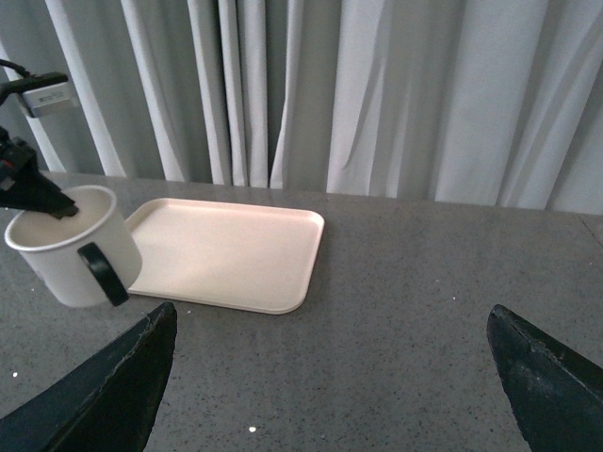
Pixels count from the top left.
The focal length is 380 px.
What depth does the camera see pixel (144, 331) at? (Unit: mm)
83 mm
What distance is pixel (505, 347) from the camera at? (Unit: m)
0.092 m
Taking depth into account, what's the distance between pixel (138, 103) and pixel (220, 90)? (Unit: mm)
178 mm
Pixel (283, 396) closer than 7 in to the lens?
no
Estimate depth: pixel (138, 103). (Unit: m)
0.690 m
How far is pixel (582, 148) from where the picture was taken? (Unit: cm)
56.0 cm
